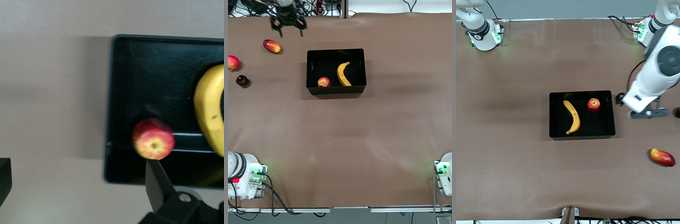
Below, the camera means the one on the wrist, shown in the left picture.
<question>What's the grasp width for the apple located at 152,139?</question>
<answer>About 7.5 centimetres.</answer>
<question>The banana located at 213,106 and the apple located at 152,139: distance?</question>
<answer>It comes to 12.1 centimetres.</answer>
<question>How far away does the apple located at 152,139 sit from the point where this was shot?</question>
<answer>Roughly 39.2 centimetres from the viewpoint.</answer>
